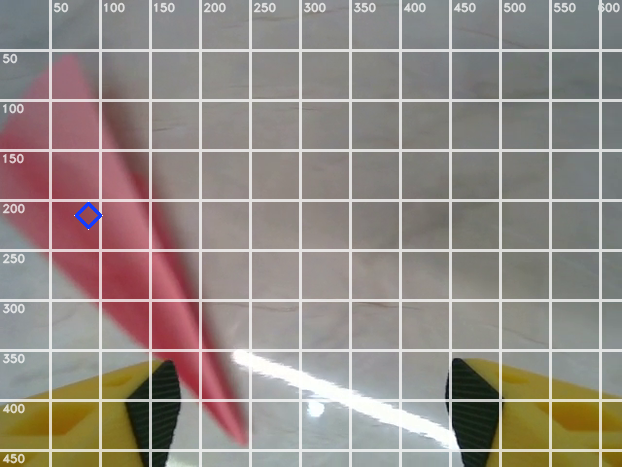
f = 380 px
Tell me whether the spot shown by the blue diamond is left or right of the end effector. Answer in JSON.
{"value": "left"}
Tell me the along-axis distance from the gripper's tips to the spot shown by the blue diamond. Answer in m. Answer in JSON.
{"value_m": 0.110}
